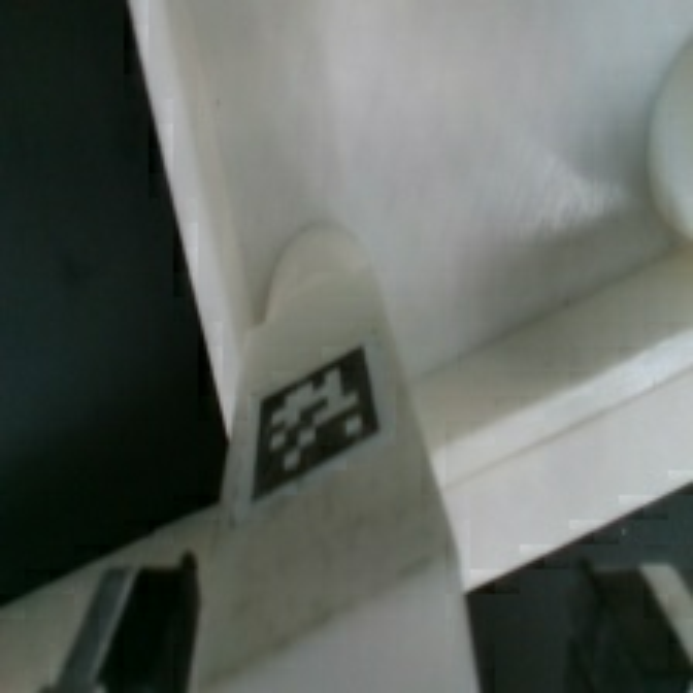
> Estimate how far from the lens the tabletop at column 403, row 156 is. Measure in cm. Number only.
13.6
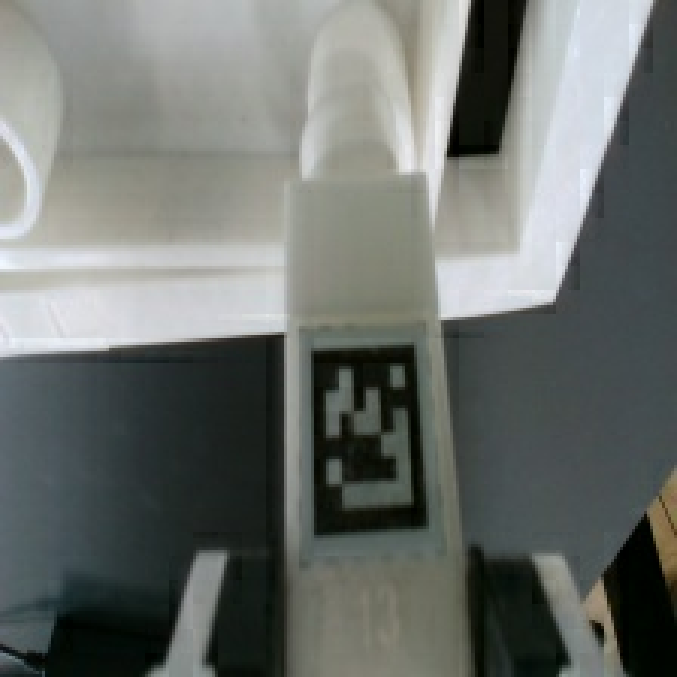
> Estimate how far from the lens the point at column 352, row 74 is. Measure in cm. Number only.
10.7
